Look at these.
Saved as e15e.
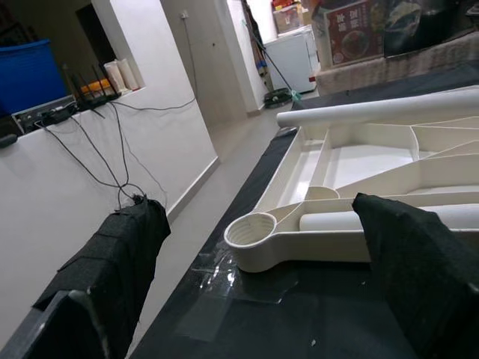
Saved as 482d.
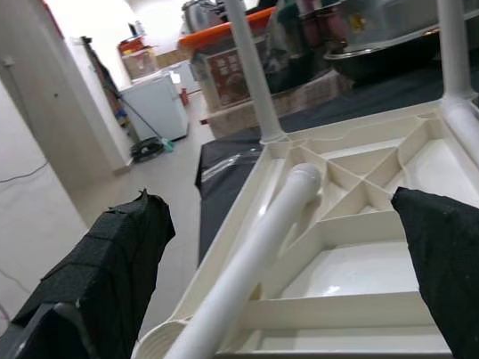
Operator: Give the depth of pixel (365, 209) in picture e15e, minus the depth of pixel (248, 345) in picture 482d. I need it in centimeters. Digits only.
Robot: -21.1
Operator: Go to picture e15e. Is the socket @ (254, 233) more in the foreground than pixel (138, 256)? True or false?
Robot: false
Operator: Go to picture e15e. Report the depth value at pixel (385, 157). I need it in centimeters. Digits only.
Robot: 39.2
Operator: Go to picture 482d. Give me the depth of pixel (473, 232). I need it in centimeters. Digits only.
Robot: 7.0
